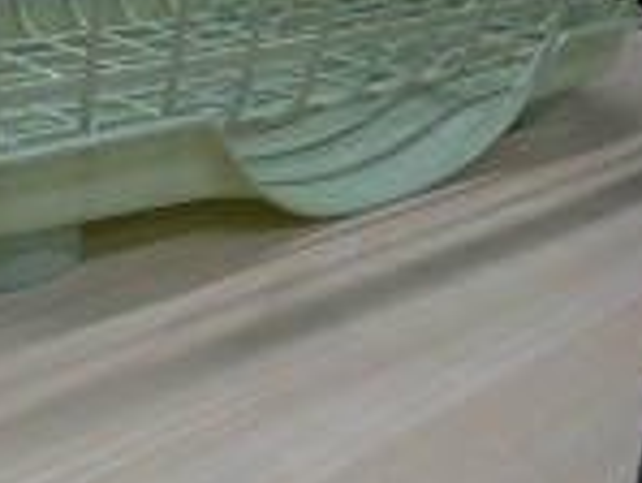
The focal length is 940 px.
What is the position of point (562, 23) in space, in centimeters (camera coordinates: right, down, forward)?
(10.0, -9.3, 44.8)

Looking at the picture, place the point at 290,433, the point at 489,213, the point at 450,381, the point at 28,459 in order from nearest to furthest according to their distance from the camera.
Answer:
the point at 28,459
the point at 290,433
the point at 450,381
the point at 489,213

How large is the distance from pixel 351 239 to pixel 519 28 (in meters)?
0.144

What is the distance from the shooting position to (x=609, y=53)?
47.5 centimetres

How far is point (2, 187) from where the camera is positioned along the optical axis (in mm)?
263

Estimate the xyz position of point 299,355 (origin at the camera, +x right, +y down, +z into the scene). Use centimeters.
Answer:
(-0.7, 3.3, 27.0)

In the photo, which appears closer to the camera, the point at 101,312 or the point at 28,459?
the point at 28,459

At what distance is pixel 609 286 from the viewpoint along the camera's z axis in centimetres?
33.6

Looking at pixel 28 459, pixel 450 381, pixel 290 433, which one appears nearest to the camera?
pixel 28 459

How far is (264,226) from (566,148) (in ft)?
0.594

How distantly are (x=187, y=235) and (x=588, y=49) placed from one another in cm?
21.8

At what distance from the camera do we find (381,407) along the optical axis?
0.251 m

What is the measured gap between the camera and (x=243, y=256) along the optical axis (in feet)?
1.066

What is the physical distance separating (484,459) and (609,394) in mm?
52

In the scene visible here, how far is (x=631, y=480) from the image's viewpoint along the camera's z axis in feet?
0.776

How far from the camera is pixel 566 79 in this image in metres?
0.463

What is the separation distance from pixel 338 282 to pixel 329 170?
0.066 meters

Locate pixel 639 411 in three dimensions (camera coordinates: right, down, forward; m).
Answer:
(0.081, 0.045, 0.267)

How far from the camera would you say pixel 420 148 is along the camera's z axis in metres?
0.396

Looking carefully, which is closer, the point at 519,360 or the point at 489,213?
the point at 519,360

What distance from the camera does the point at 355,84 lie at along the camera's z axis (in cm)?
37.7

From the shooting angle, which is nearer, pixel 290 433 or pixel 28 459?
pixel 28 459
